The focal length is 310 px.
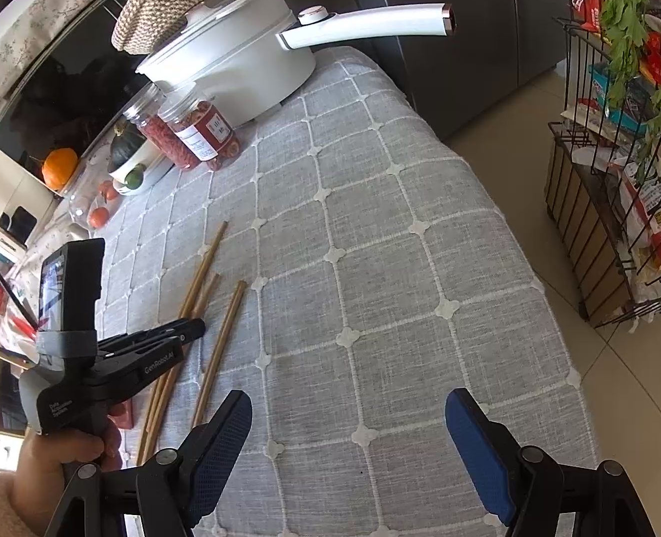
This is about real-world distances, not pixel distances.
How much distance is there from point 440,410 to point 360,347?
6.9 centimetres

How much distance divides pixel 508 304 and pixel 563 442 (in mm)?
97

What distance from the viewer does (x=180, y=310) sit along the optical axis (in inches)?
11.15

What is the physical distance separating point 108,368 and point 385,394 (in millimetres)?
175

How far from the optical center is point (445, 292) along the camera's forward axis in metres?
0.20

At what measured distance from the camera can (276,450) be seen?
7.48 inches

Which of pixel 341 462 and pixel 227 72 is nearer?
pixel 341 462

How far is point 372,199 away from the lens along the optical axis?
0.26 m

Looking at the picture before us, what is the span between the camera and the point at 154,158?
0.40m

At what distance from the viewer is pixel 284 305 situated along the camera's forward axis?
24.4cm

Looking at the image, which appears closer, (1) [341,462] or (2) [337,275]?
(1) [341,462]

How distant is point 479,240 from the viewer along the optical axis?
20.4 centimetres

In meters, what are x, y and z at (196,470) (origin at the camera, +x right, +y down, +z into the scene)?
(-0.037, 0.052, 0.063)

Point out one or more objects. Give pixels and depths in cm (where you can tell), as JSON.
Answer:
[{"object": "chopsticks", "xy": [220, 340], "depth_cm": 25.0}, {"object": "white pot", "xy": [238, 62], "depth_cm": 30.6}, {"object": "wire rack", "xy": [648, 160]}]

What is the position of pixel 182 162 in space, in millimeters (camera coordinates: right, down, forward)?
(-218, -162, 400)

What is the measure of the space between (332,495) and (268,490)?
0.168ft

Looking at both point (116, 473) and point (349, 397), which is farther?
point (349, 397)

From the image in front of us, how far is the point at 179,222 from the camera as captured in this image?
36.0 cm
